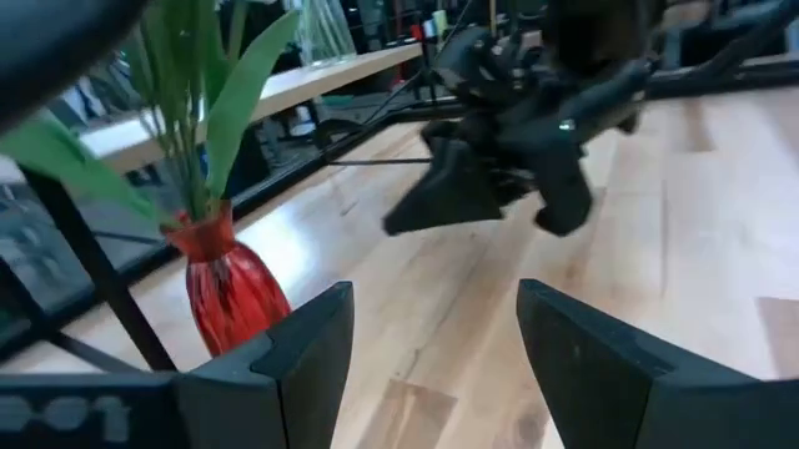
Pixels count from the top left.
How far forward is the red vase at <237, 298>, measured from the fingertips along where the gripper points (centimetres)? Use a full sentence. Depth-wise, along the approach, the red vase at <237, 298> lies in front of the fingers by 8.9 centimetres.
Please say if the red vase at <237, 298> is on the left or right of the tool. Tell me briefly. The red vase at <237, 298> lies to the gripper's left.
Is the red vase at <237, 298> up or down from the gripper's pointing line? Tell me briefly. Shift down.
